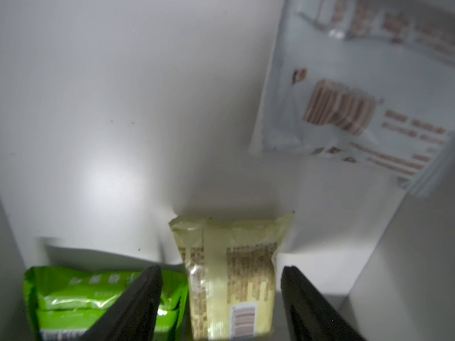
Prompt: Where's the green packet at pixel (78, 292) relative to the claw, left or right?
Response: left

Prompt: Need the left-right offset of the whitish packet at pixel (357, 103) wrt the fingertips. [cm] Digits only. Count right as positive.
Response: 4.1

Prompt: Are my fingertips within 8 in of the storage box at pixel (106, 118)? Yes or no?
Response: Yes

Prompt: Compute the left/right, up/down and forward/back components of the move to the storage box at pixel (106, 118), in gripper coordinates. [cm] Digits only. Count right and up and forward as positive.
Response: (-4.4, 7.1, 0.8)

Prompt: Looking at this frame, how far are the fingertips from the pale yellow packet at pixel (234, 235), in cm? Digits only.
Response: 2.8

